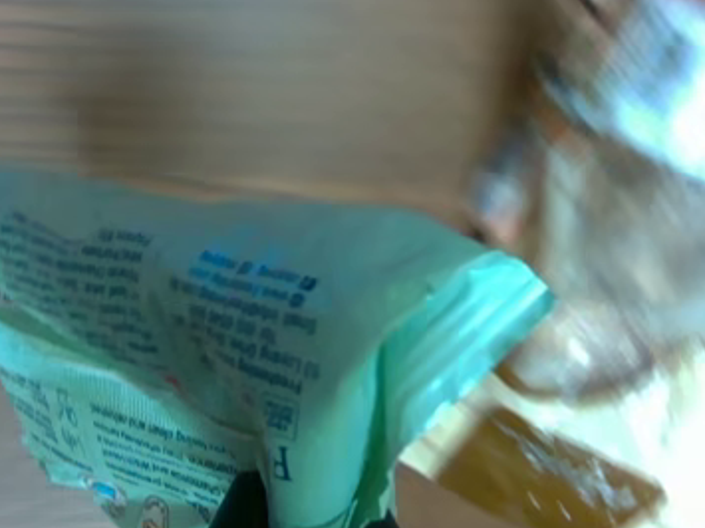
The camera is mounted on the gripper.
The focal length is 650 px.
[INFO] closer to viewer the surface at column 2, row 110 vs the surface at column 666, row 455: surface at column 2, row 110
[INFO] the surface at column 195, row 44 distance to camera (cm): 22.4
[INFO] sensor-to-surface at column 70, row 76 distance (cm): 21.5
